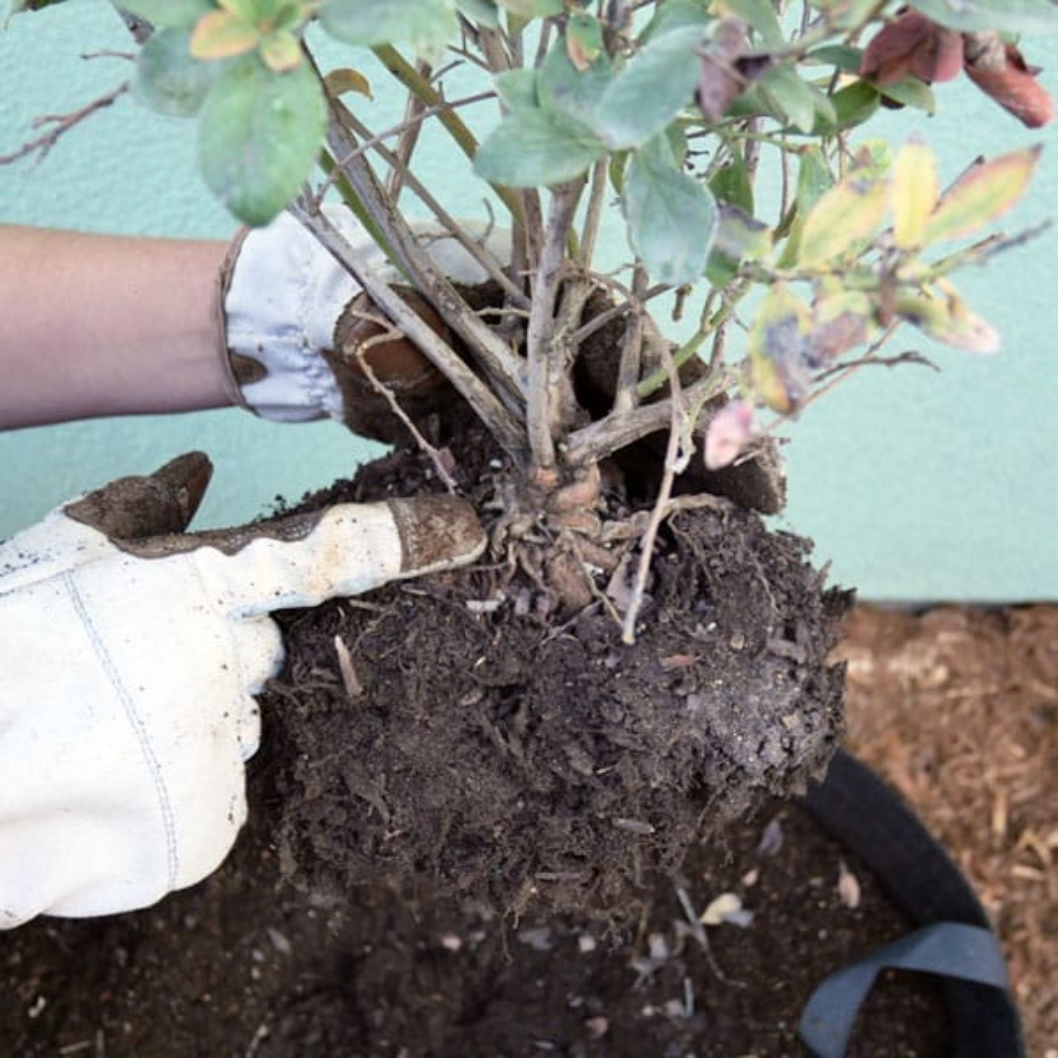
[request] Calculate the distance from the point at (254, 327) to the point at (23, 46). Measure in cm. Return JSON.
[reply] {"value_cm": 20.2}
[request] What's the distance from my viewpoint to the clump of soil located at (545, 715)? Measure in cm. Return JSON.
[reply] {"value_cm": 68.4}
[request] 200 cm — is the white garden glove located at (309, 314) closer than that to the camera? Return JSON.
[reply] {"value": true}
[request] Judge whether the point at (254, 327) lies more than 200 cm away from the camera. Return JSON.
[reply] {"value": false}
[request] Checking: how far is the point at (23, 46) from my camera right now? Measure in cm. Return JSON.
[reply] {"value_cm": 84.8}
